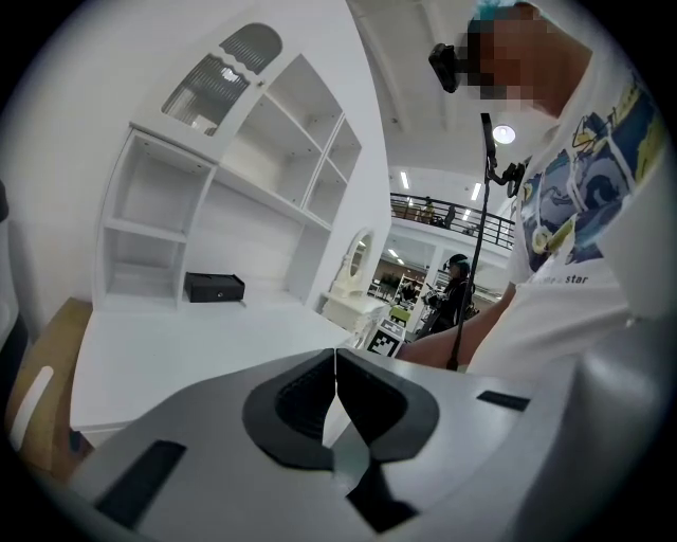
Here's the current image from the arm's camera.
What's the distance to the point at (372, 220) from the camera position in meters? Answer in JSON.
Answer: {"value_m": 1.83}
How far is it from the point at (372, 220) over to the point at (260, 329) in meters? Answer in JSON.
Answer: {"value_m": 1.69}
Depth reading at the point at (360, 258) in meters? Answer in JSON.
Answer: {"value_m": 2.07}
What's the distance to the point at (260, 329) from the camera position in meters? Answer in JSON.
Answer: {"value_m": 0.53}
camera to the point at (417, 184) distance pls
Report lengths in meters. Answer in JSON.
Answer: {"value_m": 4.03}
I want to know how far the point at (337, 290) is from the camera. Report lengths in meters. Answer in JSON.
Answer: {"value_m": 1.57}
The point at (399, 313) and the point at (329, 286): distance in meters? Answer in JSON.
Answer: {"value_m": 3.35}
